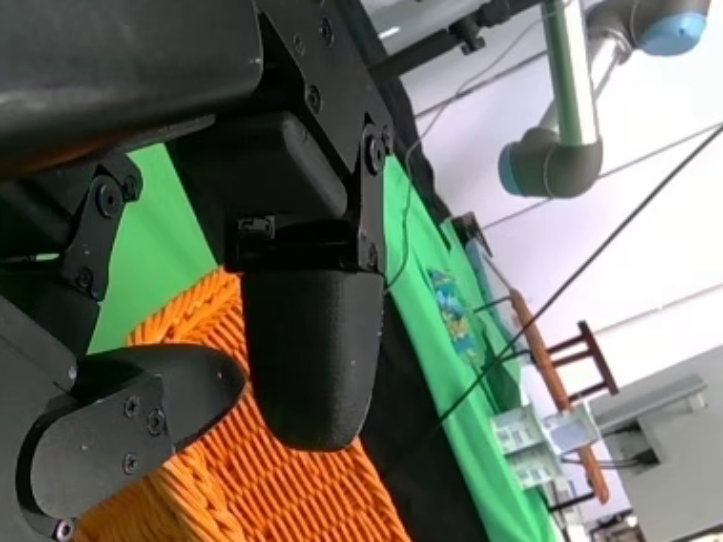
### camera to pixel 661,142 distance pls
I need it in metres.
Roughly 1.935 metres from the viewpoint.

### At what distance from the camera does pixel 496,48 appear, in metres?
Looks like 1.867 metres.

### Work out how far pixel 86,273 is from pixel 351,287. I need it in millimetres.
I get 46 millimetres.

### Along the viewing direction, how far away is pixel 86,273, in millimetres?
I'd estimate 127 millimetres.

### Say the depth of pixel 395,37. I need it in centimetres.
162.1 centimetres or so.

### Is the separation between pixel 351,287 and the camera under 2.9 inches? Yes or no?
No.

